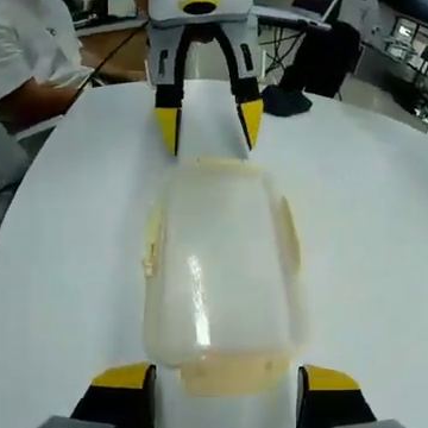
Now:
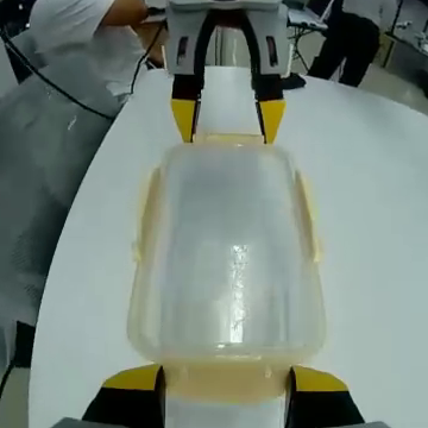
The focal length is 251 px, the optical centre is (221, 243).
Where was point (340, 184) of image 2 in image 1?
[389, 323]
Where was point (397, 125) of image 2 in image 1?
[422, 167]
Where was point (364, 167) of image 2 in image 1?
[412, 268]
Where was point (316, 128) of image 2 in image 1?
[341, 199]
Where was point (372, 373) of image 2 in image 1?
out of view
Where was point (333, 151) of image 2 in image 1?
[372, 248]
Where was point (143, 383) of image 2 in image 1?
on the gripper
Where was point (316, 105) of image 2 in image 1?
[329, 147]
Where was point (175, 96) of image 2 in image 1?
moved
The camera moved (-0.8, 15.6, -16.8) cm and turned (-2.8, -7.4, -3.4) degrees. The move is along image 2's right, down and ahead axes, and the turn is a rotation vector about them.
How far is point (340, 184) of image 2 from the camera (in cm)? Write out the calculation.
In image 1: (389, 323)
Lens distortion: too large to triangulate
Estimated depth ≈ 32.7 cm
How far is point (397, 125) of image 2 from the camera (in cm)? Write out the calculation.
In image 1: (422, 167)
Lens distortion: too large to triangulate
Estimated depth ≈ 45.0 cm
